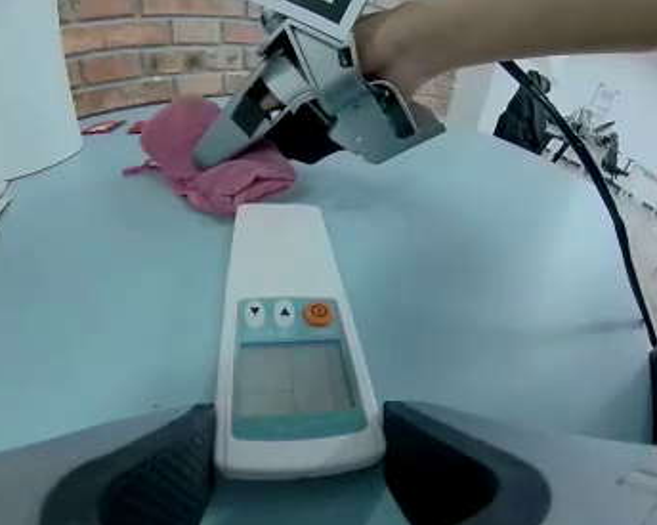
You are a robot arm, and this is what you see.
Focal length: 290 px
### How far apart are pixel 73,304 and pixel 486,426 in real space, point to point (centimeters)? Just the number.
18.9

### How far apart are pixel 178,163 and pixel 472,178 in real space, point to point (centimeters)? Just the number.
32.3

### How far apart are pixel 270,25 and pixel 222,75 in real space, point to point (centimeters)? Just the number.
54.5

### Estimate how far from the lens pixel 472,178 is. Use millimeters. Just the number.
332

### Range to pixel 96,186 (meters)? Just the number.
0.215

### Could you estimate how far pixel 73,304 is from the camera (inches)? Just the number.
4.7

